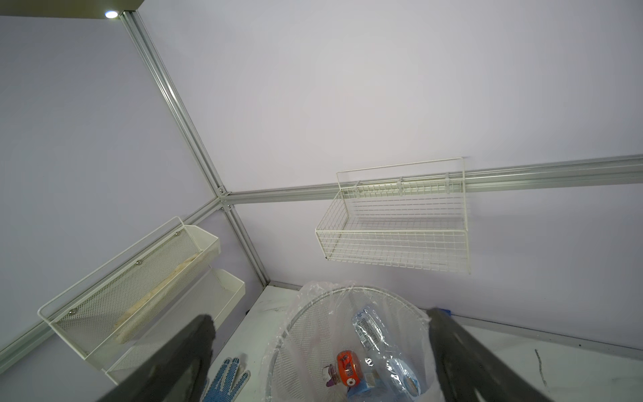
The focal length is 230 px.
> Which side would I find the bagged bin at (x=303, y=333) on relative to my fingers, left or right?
left
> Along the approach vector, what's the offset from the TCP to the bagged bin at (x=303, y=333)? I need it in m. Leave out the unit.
0.213
